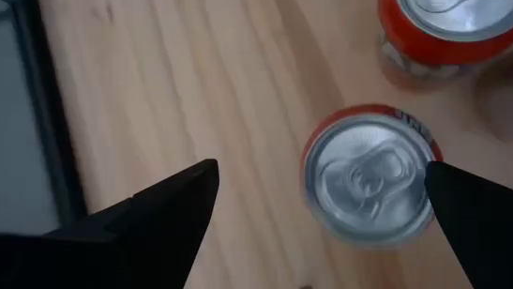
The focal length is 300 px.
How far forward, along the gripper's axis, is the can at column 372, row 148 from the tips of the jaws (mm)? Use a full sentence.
In the pointing direction, the distance still to close between the jaws and the can at column 372, row 148 is 16 mm.
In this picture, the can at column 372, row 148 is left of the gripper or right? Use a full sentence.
In the photo, the can at column 372, row 148 is found to the right of the gripper.
